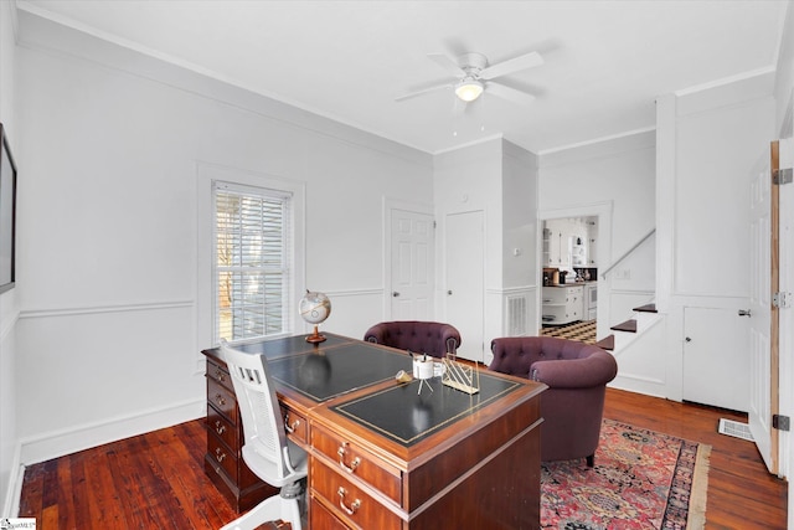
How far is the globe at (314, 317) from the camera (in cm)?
239.5
